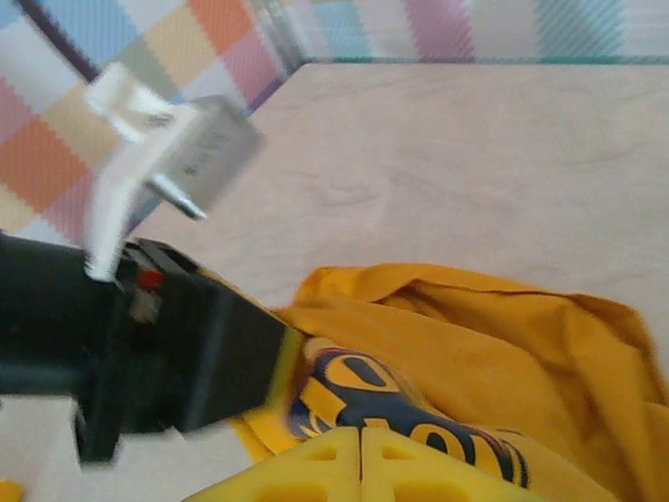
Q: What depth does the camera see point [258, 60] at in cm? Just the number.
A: 82.3
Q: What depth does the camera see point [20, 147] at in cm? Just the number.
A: 60.6
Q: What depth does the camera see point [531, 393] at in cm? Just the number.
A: 26.6
